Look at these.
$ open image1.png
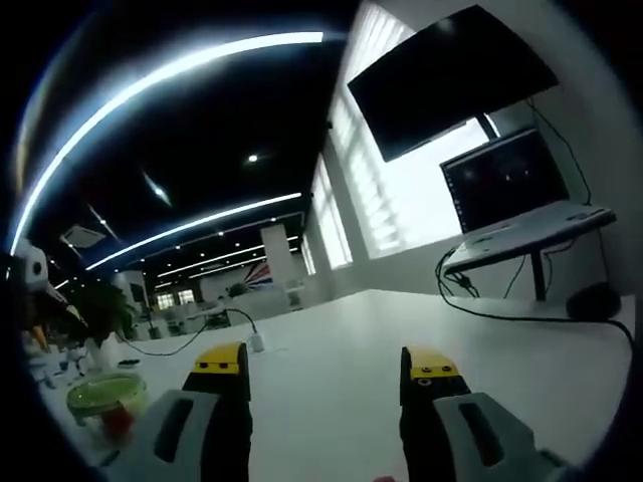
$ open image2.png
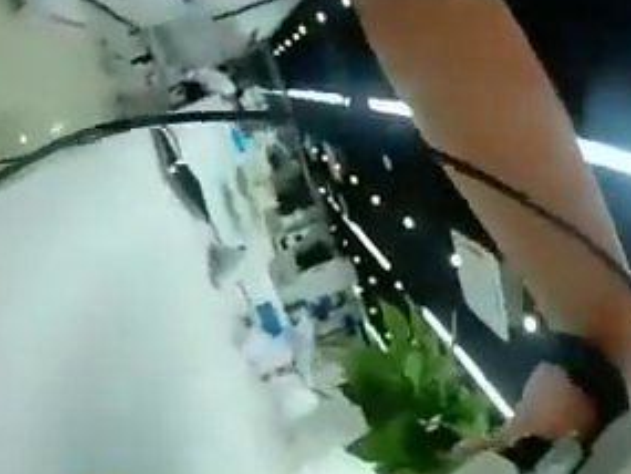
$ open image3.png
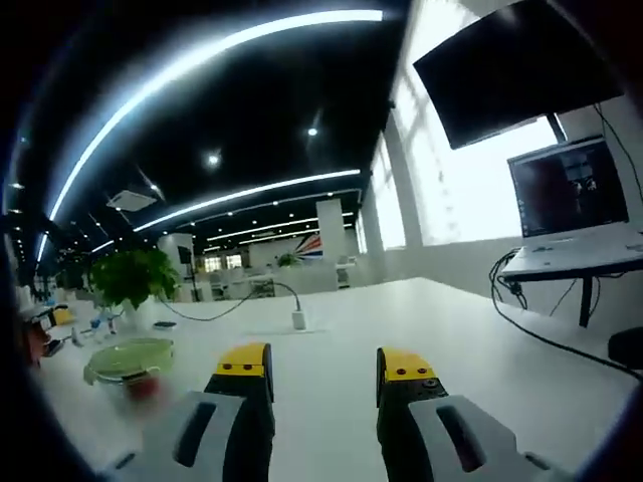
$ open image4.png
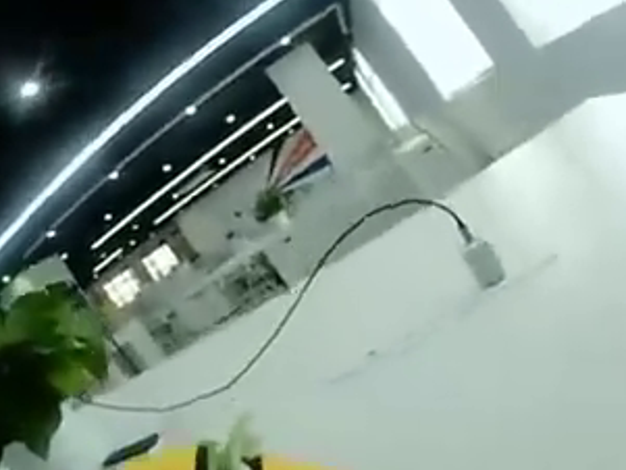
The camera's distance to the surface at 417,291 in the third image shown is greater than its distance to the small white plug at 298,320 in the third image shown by 23 centimetres.
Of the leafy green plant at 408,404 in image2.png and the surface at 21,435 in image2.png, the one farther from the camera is the leafy green plant at 408,404 in image2.png.
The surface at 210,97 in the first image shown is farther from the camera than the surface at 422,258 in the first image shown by 21 centimetres.
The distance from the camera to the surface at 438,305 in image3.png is 54 centimetres.
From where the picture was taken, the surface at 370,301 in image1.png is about 82 centimetres away.
